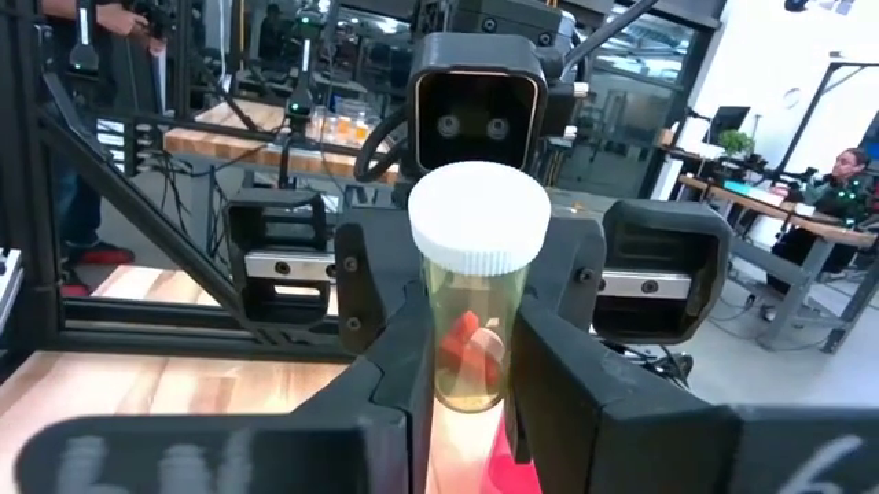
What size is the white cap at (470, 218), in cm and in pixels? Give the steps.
Real size ≈ 2.5 cm
Endpoints: (409, 218), (550, 218)
Size in the image = 550 - 409 = 141 px
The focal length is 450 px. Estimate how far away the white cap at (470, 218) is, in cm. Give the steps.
Depth = focal length × real size / size in the image = 450 × 2.5 / 141 = 8.0 cm
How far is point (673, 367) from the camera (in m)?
0.615
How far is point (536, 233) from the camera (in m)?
0.078
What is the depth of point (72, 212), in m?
1.836
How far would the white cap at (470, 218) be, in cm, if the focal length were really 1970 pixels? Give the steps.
Depth = focal length × real size / size in the image = 1970 × 2.5 / 141 = 34.9 cm
